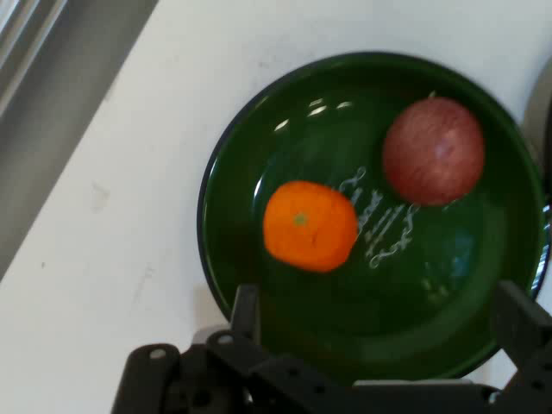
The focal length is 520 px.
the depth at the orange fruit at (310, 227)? 322 mm
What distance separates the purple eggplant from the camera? purple eggplant not visible
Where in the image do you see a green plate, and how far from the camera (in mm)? (232, 258), 368 mm
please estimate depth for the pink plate no pink plate visible
